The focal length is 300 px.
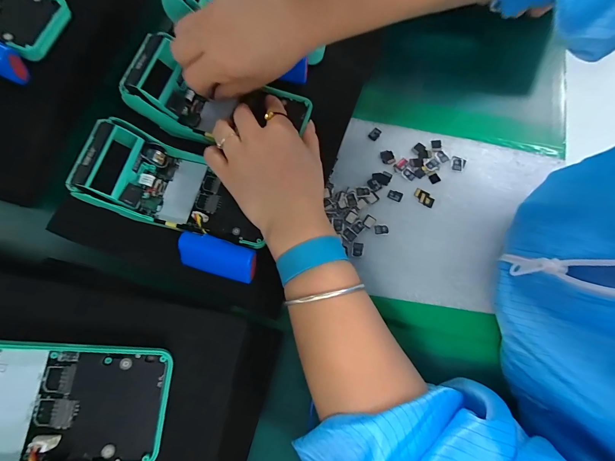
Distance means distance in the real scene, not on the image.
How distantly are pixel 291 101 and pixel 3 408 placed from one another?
332mm

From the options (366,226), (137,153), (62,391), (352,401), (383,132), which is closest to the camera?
(352,401)

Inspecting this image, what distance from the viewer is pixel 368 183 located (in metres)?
0.33

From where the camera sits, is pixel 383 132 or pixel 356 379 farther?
pixel 383 132

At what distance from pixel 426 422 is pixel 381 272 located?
0.489ft

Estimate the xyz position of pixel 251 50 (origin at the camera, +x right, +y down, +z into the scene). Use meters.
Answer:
(-0.046, -0.148, 0.248)

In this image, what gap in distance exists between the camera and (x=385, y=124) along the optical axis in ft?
1.15

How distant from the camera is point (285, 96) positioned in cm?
31.7

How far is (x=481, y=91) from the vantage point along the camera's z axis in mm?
375

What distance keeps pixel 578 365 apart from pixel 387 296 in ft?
0.48

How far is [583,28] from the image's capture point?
19.3 centimetres

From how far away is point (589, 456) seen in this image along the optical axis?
167mm

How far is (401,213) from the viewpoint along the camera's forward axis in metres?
0.32

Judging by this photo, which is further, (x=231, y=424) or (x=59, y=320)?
(x=231, y=424)

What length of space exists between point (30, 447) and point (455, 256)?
1.167ft

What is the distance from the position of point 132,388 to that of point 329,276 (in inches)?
6.17

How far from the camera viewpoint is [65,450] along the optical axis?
194mm

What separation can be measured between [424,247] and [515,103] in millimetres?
226

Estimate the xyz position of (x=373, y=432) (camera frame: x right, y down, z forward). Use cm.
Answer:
(3.4, 10.5, 15.6)

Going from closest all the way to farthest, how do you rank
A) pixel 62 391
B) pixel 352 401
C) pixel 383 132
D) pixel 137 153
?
pixel 352 401 < pixel 62 391 < pixel 137 153 < pixel 383 132

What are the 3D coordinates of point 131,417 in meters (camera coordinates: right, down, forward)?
(-0.119, 0.127, 0.205)

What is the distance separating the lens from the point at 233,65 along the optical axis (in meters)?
0.25

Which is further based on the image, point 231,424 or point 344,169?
point 344,169
